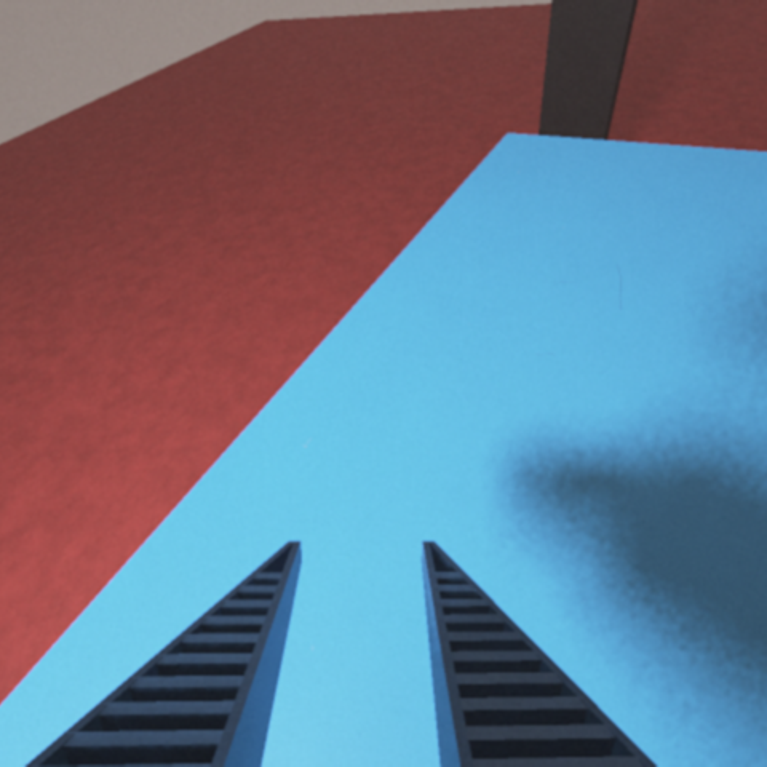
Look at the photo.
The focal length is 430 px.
How far laterally do the gripper fingers have to travel to be aligned with pixel x=636, y=371, in cm? No need to be exact. right 14
How far laterally do the gripper fingers have to travel to be aligned with pixel x=713, y=566, in cm? No need to be exact. right 13
What's the remaining forward stroke to pixel x=306, y=673, in cm? No need to be exact. Leave out the unit. 3
right shift needed to reach pixel x=306, y=673? Yes or no? no
How far is pixel x=636, y=371 in front of your fingers, counting only the gripper's forward direction, in cm? No need to be exact. Leave out the unit. 13
How much more forward travel do the fingers need to be level with pixel x=713, y=566, in cm? No need to be exact. Leave out the unit. 4
